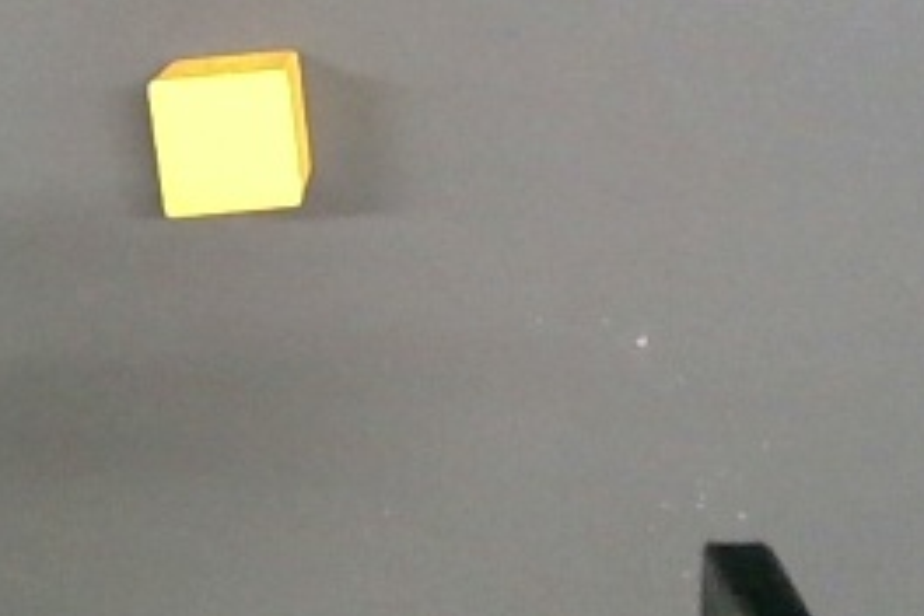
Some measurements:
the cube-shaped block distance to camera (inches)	18.8
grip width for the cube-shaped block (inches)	2.1
